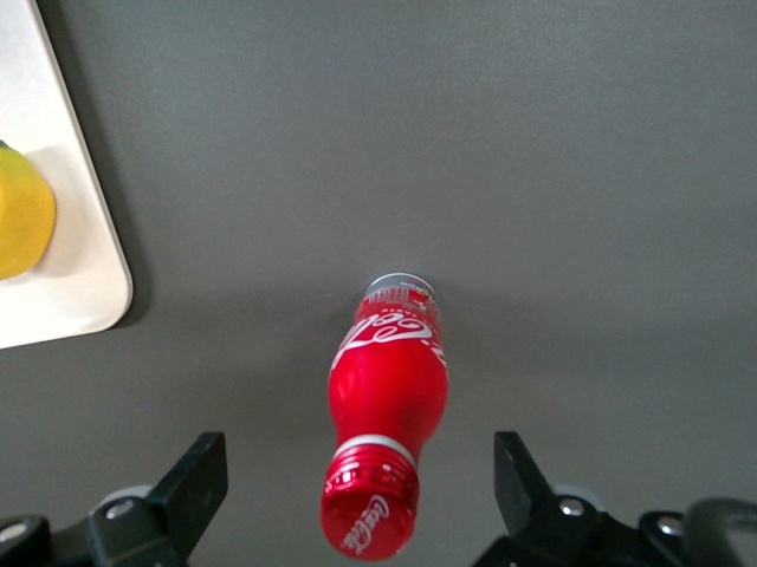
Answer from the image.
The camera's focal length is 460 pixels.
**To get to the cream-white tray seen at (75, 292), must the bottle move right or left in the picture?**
left

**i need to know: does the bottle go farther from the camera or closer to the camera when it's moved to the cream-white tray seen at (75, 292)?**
farther

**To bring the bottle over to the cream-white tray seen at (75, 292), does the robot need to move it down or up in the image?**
up

